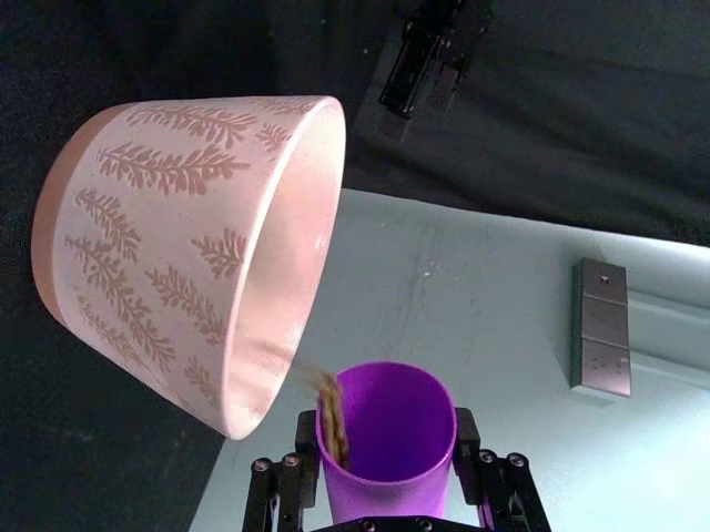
What width must the gripper clear to close on the object at pixel (168, 255) in centimetres? Number only.

9.6

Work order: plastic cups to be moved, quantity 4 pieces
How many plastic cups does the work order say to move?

4 pieces

Which would the camera see as farther away: the object at pixel (168, 255) or the cup at pixel (388, 426)?

cup

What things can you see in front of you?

A patterned pot, a purple cup, a grey block and dark cloth

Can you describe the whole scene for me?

A purple cup is between the gripper's black fingers, with something tan and twisted at its rim. Next to it is a large pale pink pot with a leaf pattern, its open end facing the pale surface. A grey block sits on that surface, and dark material fills much of the background.

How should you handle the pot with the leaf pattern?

Grip it gently and keep it from knocking against anything, as it looks like it could chip.

